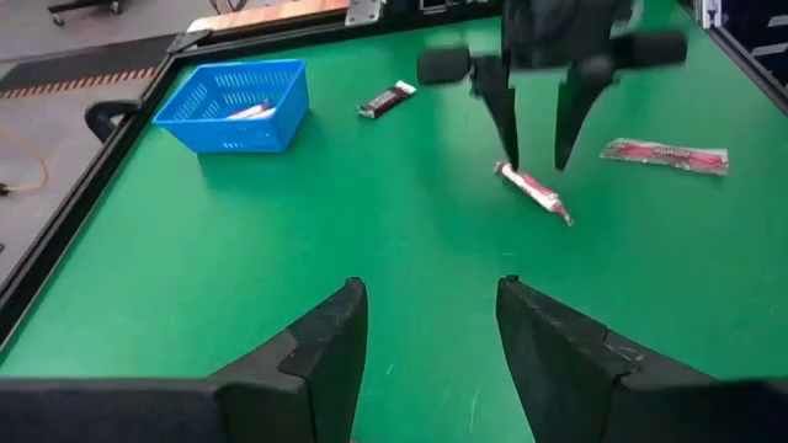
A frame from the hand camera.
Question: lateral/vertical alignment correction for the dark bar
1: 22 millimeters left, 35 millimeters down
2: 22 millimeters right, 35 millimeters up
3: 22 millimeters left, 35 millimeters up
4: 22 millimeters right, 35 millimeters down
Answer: 3

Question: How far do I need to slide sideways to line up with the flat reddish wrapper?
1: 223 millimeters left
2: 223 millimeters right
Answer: 2

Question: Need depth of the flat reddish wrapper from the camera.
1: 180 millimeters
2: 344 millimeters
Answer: 2

